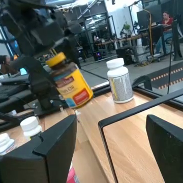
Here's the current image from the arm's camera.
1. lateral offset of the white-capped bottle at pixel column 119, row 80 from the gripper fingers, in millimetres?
52 millimetres to the right.
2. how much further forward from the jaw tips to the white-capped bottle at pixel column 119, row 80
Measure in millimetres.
About 374 millimetres.
